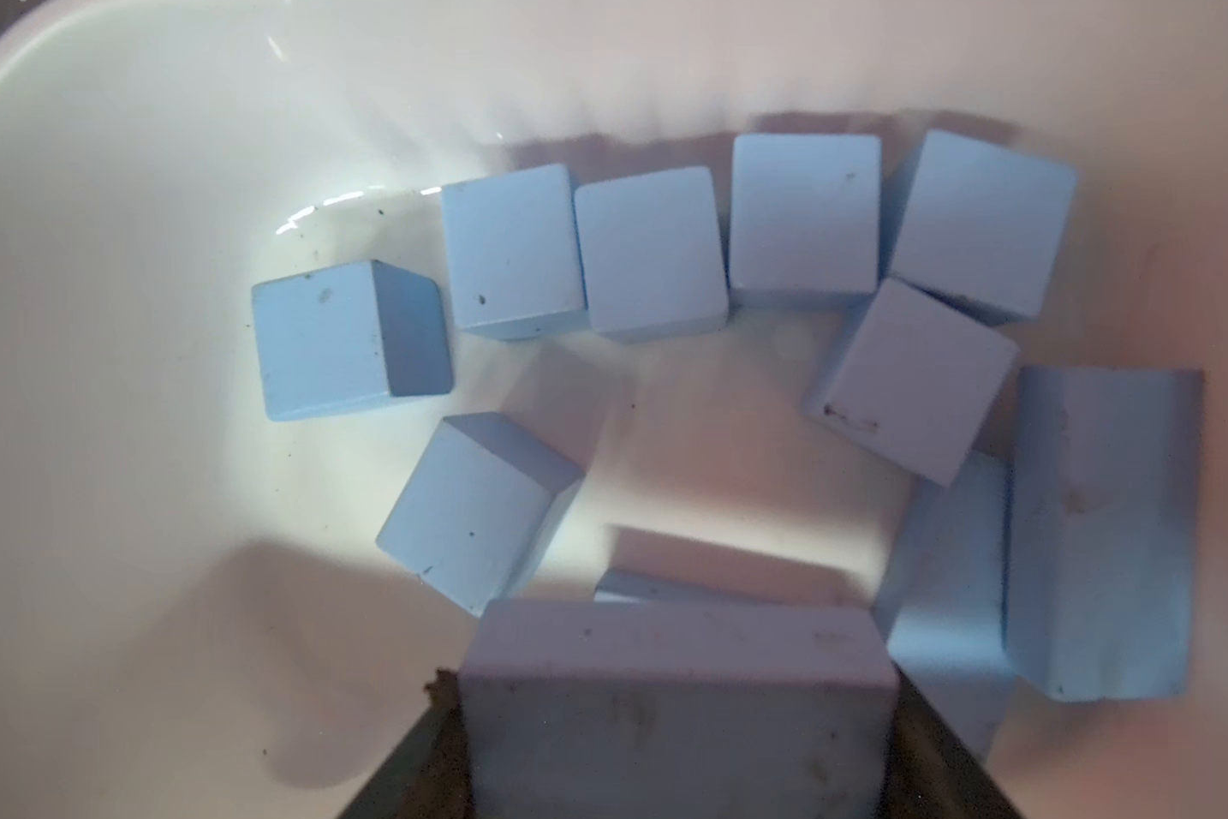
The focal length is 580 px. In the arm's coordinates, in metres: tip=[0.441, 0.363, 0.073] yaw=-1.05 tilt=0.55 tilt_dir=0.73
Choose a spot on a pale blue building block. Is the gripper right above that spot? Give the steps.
Pale blue building block: pixel (676, 762)
Spot straight below the gripper: (668, 704)
Error right in the image ≈ 0.004 m
Error up in the image ≈ 0.001 m
Image right, in the arm's axes = (cos(yaw), sin(yaw)) = (cos(-1.05), sin(-1.05)) = (0.498, -0.867)
Image up, in the arm's axes = (-sin(yaw), cos(yaw)) = (0.867, 0.498)
Move = error right · image right + error up · image up = 0.004 · (0.498, -0.867) + 0.001 · (0.867, 0.498) = (0.003, -0.003) m
Goal = tip + move = (0.441, 0.363) + (0.003, -0.003) = (0.444, 0.360) m
Length of the move = √(0.003² + (-0.003)²) = 0.004 m
Lined up (within 0.02 m)? 0.004 < 0.02, so yes
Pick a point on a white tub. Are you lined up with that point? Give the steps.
White tub: pixel (121, 140)
Spot straight below the gripper: (668, 704)
Error right in the image ≈ -0.112 m
Error up in the image ≈ 0.096 m
Image right, in the arm's axes = (cos(yaw), sin(yaw)) = (cos(-1.05), sin(-1.05)) = (0.498, -0.867)
Image up, in the arm's axes = (-sin(yaw), cos(yaw)) = (0.867, 0.498)
Move = error right · image right + error up · image up = -0.112 · (0.498, -0.867) + 0.096 · (0.867, 0.498) = (0.027, 0.145) m
Goal = tip + move = (0.441, 0.363) + (0.027, 0.145) = (0.468, 0.508) m
Length of the move = √(0.027² + 0.145²) = 0.147 m
Lined up (within 0.02 m)? 0.147 ≥ 0.02, so no
